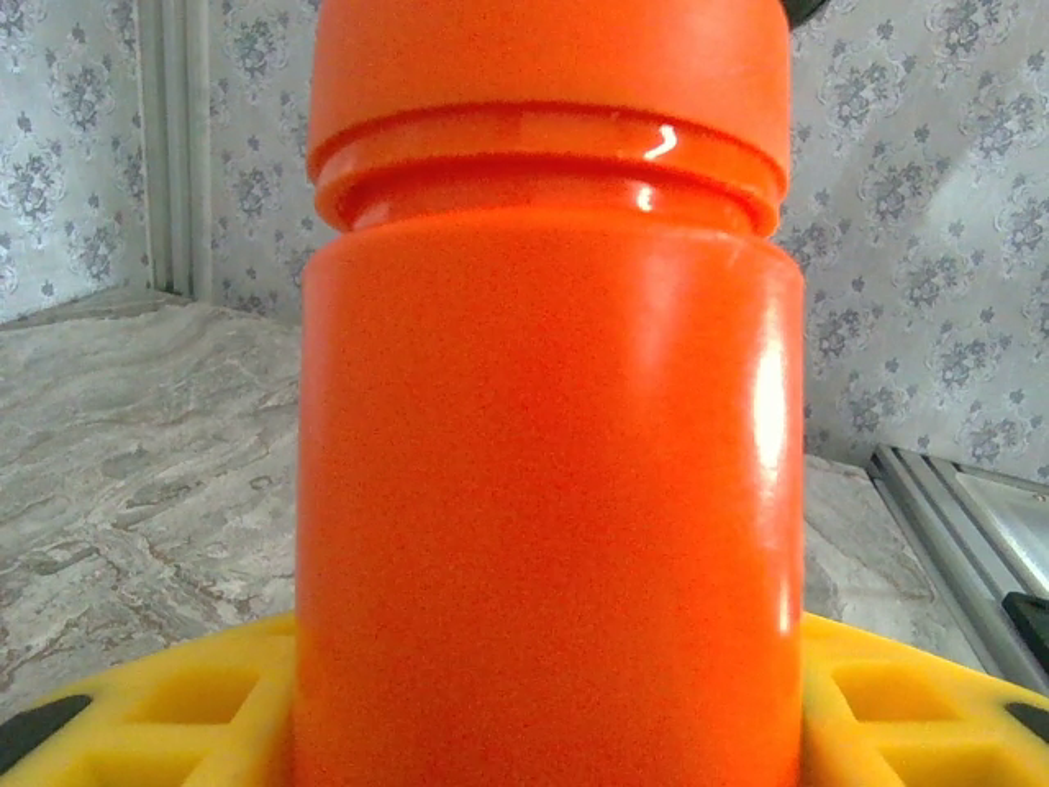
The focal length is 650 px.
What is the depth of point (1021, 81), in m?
0.499
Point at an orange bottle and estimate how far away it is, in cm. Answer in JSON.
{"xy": [551, 468], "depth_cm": 4.8}
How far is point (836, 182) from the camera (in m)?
0.544
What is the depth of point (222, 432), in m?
0.424
